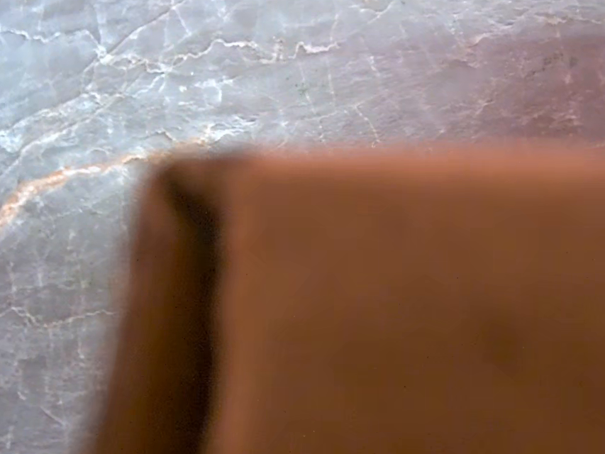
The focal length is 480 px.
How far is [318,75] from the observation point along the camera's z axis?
0.184 m

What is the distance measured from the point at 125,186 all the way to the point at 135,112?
1.16 inches

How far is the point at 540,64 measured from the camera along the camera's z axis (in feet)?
0.563

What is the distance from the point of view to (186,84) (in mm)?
192

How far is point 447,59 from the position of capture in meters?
0.178

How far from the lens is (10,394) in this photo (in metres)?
0.161

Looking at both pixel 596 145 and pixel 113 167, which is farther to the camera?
pixel 113 167

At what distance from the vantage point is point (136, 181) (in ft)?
0.594

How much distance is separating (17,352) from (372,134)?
0.140 m

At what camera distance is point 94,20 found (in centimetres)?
20.9

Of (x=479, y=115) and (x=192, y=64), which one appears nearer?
(x=479, y=115)

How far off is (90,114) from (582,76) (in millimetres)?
185

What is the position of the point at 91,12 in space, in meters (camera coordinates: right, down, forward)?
(-0.089, -0.085, 0.211)

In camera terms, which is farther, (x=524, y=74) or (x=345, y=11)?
(x=345, y=11)

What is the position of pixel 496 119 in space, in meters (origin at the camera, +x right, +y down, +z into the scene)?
(0.069, -0.035, 0.167)

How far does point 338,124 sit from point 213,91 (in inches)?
2.01

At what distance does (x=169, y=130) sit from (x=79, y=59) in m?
0.054

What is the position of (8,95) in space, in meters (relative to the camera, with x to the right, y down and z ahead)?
(-0.119, -0.050, 0.203)

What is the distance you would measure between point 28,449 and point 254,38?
0.156 m

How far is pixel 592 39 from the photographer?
0.562ft

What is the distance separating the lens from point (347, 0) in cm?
19.4
